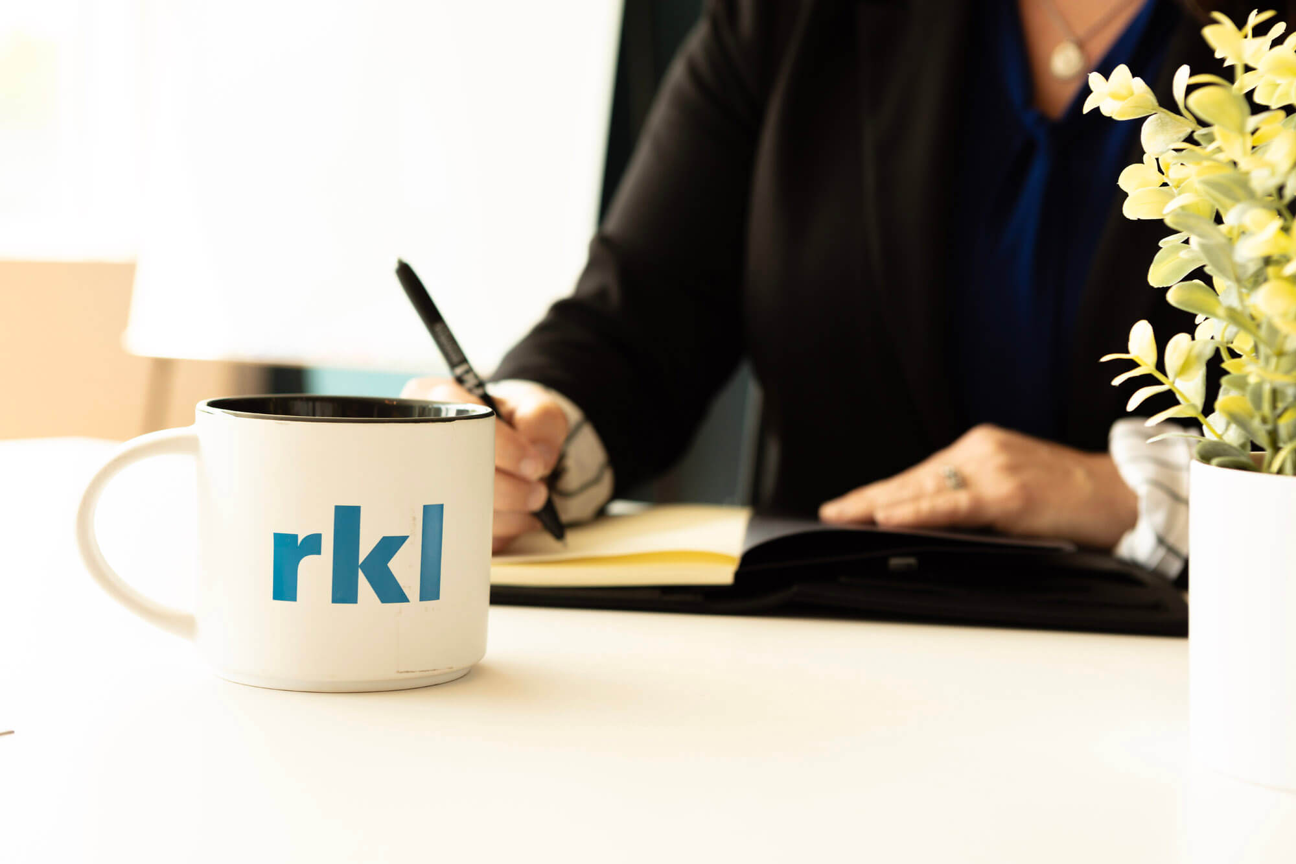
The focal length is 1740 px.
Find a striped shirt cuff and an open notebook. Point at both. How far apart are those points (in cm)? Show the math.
Striped shirt cuff: pixel (1153, 494), depth ≈ 77.7 cm
Open notebook: pixel (828, 572), depth ≈ 71.7 cm
Difference in the image plane ≈ 15.4 cm
Depth difference = 77.7 - 71.7 = 6.0 cm
Distance = √(difference in the image plane² + depth difference²) = √(15.4² + 6.0²) = 16.5 cm
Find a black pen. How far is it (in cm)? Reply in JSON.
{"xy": [461, 370], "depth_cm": 73.7}
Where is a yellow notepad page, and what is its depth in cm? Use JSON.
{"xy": [632, 549], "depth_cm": 74.0}
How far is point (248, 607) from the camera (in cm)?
55.9
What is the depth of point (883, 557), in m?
0.731
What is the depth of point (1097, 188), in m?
1.043
